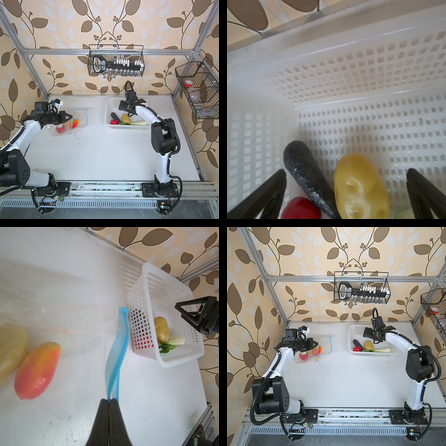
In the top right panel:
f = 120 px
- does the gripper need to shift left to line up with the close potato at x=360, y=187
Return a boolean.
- False
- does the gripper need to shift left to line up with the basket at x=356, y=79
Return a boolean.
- False
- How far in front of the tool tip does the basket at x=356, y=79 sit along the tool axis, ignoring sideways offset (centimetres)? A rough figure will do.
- Close to 10 centimetres.
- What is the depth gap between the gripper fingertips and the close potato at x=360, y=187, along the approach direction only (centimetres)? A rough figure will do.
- Looks like 3 centimetres.
